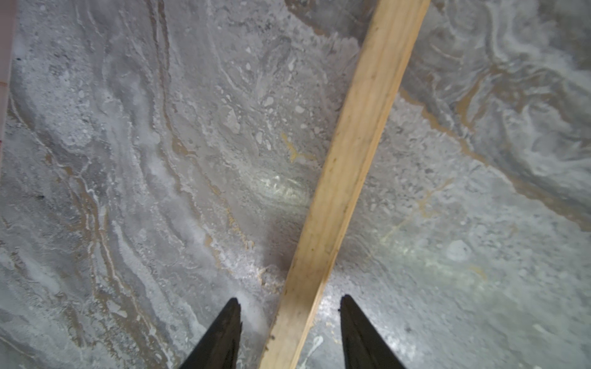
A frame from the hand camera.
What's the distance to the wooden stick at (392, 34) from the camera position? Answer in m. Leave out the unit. 0.080
